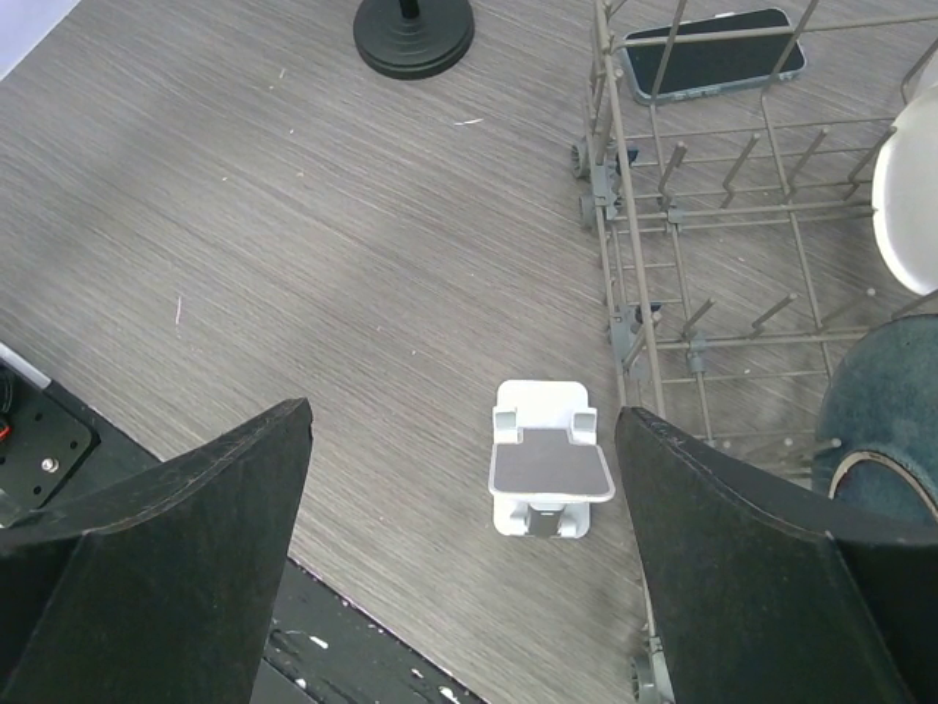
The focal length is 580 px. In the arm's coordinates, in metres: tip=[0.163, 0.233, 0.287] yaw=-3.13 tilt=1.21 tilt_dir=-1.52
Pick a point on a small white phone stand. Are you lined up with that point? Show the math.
Small white phone stand: pixel (545, 462)
Spot straight below the gripper: (494, 484)
Error right in the image ≈ 0.027 m
Error up in the image ≈ 0.015 m
Image right, in the arm's axes = (cos(yaw), sin(yaw)) = (cos(-3.13), sin(-3.13)) = (-1.000, -0.012)
Image up, in the arm's axes = (-sin(yaw), cos(yaw)) = (0.012, -1.000)
Move = error right × image right + error up × image up = 0.027 × (-1.000, -0.012) + 0.015 × (0.012, -1.000) = (-0.027, -0.015) m
Target = tip + move = (0.163, 0.233) + (-0.027, -0.015) = (0.136, 0.218) m
Distance to move = √((-0.027)² + (-0.015)²) = 0.031 m
Lined up (within 0.02 m)? 0.031 ≥ 0.02, so no
